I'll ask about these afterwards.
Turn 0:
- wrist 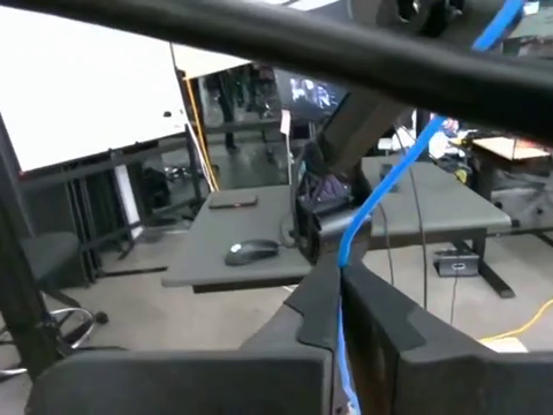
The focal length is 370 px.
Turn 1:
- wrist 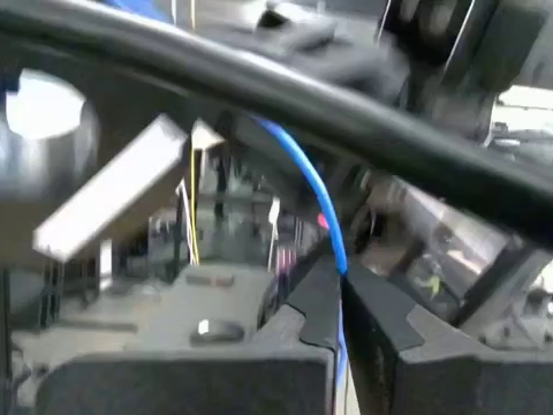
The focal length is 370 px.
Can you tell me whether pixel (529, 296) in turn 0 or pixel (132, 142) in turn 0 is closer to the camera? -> Pretty sure it's pixel (529, 296) in turn 0.
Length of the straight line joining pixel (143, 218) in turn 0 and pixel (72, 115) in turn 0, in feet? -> approx 3.4 feet
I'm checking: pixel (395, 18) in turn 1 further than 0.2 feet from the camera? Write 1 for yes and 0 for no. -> 1
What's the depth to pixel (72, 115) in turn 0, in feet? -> Approximately 8.1 feet.
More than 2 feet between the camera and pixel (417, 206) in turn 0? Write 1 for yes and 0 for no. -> 1
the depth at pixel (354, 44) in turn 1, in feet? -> Its depth is about 0.4 feet.
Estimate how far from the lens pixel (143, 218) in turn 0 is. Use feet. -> Roughly 10.5 feet from the viewpoint.
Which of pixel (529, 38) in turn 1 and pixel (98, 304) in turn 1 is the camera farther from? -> Pixel (98, 304) in turn 1 is farther.
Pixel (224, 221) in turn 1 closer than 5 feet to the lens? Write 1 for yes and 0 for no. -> 0
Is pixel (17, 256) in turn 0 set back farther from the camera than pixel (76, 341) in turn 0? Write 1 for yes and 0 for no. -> 0
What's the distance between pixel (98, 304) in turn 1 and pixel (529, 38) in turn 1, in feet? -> Just about 10.9 feet.
